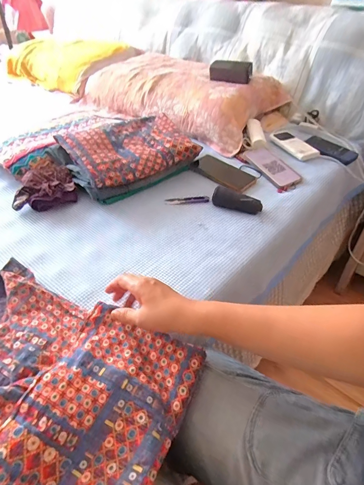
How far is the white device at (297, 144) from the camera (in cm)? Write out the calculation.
Opposite edges: (274, 133), (313, 158)
Actual span ≈ 13.8 cm
Span in the image = √((313 - 274)² + (158 - 133)²) = 46 px
Focal length ≈ 320 px
Distance from the camera = focal length · actual span / span in the image = 320 · 13.8 / 46 = 96.0 cm
